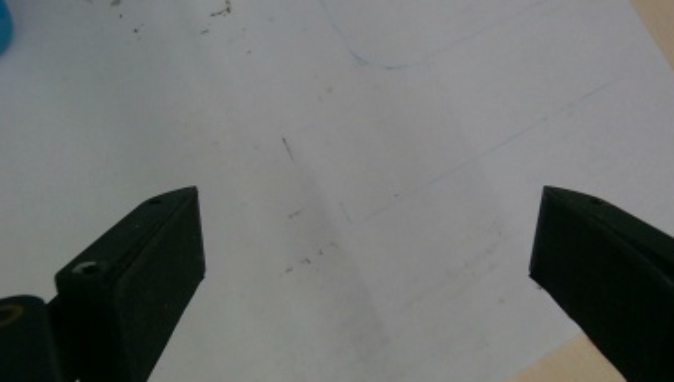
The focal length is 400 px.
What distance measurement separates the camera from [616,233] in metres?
0.073

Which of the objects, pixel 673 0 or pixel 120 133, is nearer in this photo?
pixel 120 133

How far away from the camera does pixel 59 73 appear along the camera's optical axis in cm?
22.8

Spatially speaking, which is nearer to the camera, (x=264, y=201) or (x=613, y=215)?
(x=613, y=215)

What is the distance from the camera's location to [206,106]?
23.4 cm

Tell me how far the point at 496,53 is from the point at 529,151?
6.8 centimetres

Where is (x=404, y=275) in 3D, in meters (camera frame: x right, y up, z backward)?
(0.039, -0.050, -0.234)

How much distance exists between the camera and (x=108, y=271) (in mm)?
61

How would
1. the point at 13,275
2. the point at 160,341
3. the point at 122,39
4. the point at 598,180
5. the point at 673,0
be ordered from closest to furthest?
the point at 160,341, the point at 13,275, the point at 122,39, the point at 598,180, the point at 673,0

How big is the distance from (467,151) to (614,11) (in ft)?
0.504

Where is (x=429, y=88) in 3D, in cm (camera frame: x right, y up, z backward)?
(5.9, 6.6, -25.2)

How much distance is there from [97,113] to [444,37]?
22.0 centimetres

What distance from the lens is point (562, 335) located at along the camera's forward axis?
0.789 ft

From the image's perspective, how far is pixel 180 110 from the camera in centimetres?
23.3

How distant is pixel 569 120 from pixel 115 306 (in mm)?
281

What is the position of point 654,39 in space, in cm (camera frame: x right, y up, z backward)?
(22.8, 10.9, -28.4)

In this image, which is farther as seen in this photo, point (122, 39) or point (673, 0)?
point (673, 0)

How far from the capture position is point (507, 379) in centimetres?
23.3

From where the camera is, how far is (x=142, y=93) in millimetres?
231

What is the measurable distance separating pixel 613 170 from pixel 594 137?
2.4 centimetres

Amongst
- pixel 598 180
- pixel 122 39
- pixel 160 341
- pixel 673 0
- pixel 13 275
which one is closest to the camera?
pixel 160 341

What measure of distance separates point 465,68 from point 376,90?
6.2 cm

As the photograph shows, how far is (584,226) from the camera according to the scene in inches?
3.14
